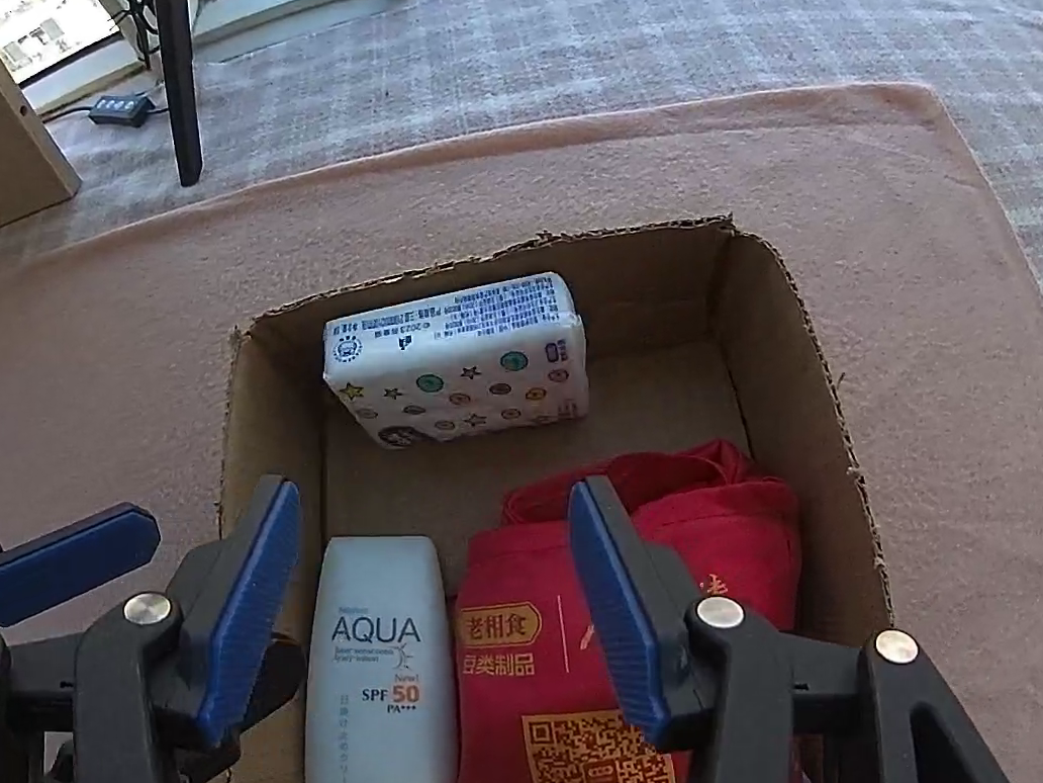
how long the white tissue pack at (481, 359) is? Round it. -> close to 7 cm
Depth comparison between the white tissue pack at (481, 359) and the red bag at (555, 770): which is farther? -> The white tissue pack is further away.
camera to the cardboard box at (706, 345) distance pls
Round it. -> 21 cm from the camera.
